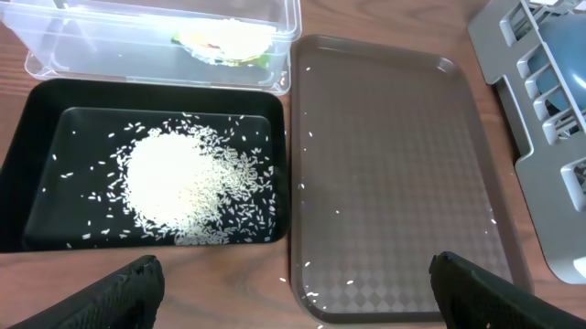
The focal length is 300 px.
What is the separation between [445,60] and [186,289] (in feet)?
1.705

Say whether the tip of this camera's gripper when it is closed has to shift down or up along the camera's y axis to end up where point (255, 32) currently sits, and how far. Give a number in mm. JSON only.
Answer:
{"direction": "up", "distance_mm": 182}

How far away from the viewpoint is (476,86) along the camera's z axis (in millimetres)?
514

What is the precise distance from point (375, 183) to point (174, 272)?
0.259 metres

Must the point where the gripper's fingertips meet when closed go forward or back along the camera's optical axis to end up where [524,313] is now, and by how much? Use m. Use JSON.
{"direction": "back", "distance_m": 0.036}

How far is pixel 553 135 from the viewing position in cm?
40.5

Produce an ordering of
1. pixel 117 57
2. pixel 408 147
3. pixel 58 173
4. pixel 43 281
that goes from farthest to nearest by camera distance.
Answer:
pixel 408 147 → pixel 117 57 → pixel 58 173 → pixel 43 281

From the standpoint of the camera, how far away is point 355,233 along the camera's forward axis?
13.96 inches

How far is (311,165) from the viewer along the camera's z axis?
1.249ft

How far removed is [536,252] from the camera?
1.296 feet

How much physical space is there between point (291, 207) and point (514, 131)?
386 millimetres

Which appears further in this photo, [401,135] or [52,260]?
[401,135]

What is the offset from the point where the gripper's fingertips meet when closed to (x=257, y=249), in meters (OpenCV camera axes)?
(-0.040, 0.060, 0.232)

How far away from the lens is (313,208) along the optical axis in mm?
357

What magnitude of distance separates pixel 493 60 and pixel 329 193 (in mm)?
400

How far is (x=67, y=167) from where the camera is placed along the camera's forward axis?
12.60 inches

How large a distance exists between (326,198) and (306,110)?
0.130 meters

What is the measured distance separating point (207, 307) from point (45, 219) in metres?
0.185

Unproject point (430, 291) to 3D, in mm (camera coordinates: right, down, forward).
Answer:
(158, 147, 343)

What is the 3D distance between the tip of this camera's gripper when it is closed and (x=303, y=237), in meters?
0.250

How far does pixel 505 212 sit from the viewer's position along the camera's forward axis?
408 mm

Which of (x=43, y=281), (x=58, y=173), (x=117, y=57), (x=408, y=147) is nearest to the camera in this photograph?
(x=43, y=281)

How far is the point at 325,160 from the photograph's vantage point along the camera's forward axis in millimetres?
388

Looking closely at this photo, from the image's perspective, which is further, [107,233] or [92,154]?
[92,154]

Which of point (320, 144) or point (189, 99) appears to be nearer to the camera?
point (189, 99)

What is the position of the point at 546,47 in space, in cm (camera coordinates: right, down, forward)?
(36.4, -17.2, 42.7)

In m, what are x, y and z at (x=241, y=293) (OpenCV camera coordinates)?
(-0.055, 0.133, 0.305)
